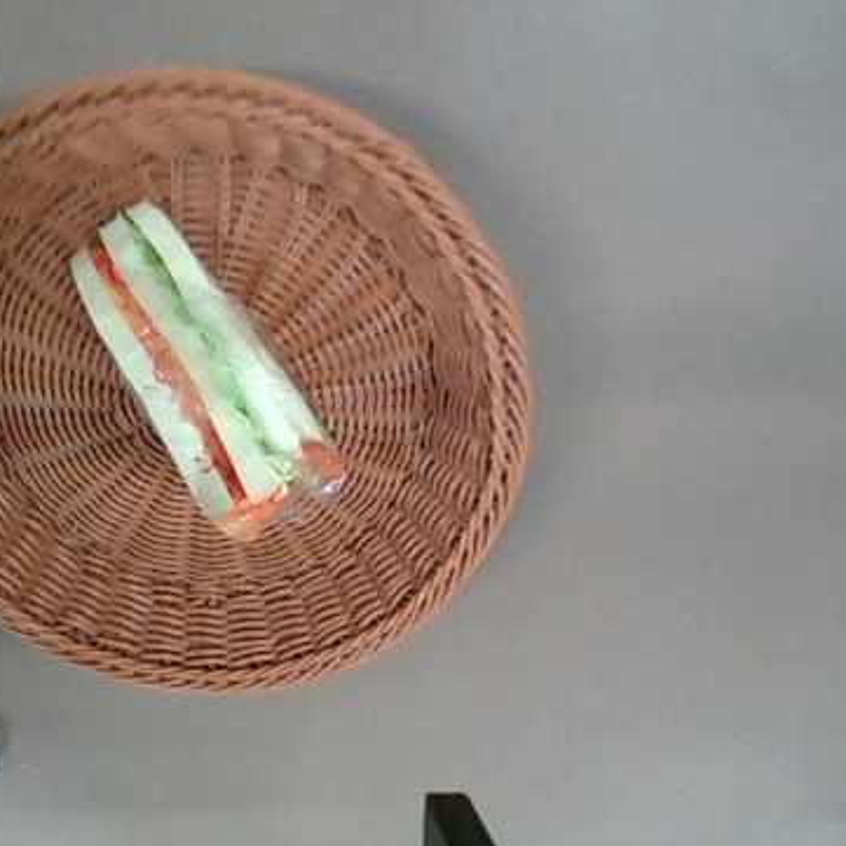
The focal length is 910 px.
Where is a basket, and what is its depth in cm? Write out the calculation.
Position in the image: (31, 476)
Endpoints: (194, 71), (194, 690)
Size in the image = 690 - 71 = 619 px
Actual size ≈ 28.6 cm
Distance from the camera = focal length · actual size / size in the image = 910 · 28.6 / 619 = 42.0 cm
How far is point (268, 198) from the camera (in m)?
0.391
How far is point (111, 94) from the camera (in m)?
0.341
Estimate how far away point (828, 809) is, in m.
0.563
